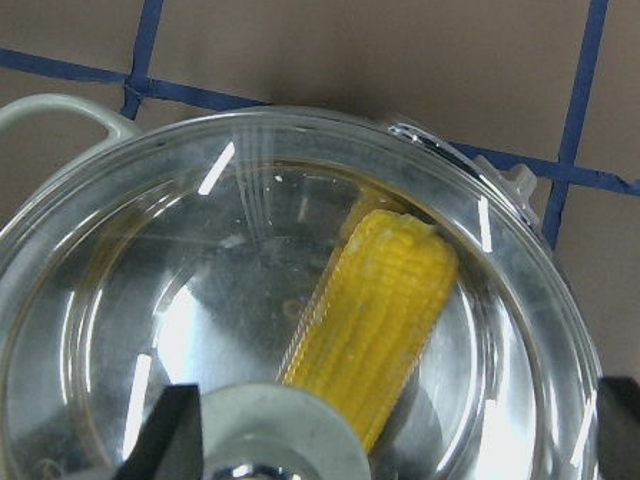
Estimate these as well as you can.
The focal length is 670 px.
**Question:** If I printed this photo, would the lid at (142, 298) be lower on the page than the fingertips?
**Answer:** no

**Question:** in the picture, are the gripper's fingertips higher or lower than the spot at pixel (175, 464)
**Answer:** higher

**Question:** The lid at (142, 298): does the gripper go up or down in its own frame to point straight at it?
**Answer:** down

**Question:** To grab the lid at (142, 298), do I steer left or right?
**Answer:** left

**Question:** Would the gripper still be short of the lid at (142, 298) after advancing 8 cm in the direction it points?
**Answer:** yes

